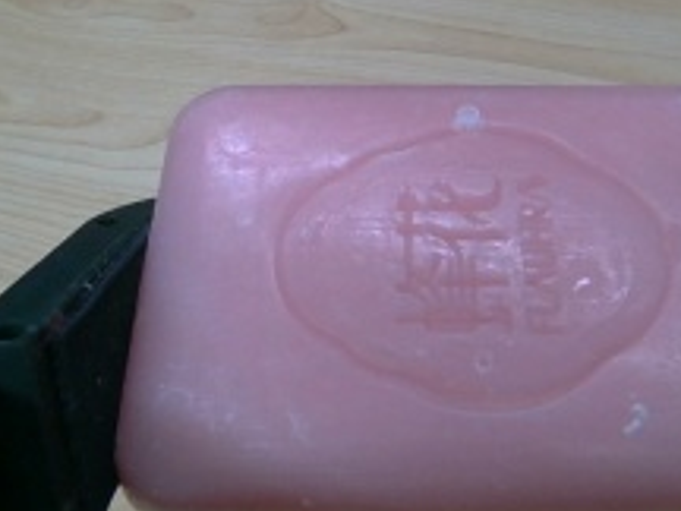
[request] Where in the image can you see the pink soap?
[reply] (477,307)
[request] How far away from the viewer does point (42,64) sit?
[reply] 28.9 centimeters
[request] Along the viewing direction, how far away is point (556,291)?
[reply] 7.1 centimeters
